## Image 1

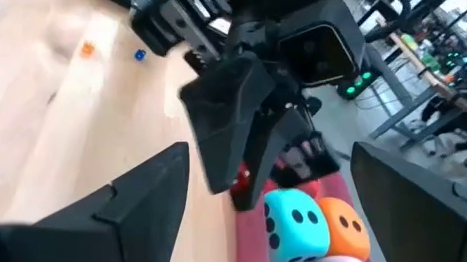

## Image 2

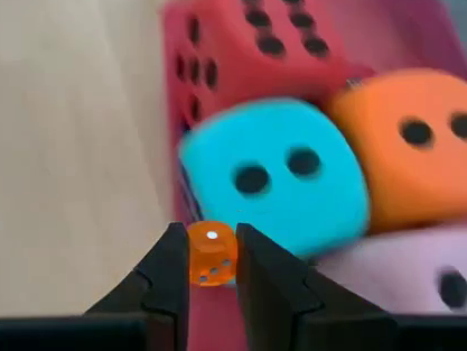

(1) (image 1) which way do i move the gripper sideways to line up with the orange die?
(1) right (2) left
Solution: 1
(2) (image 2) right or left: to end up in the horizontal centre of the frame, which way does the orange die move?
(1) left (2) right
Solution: 1
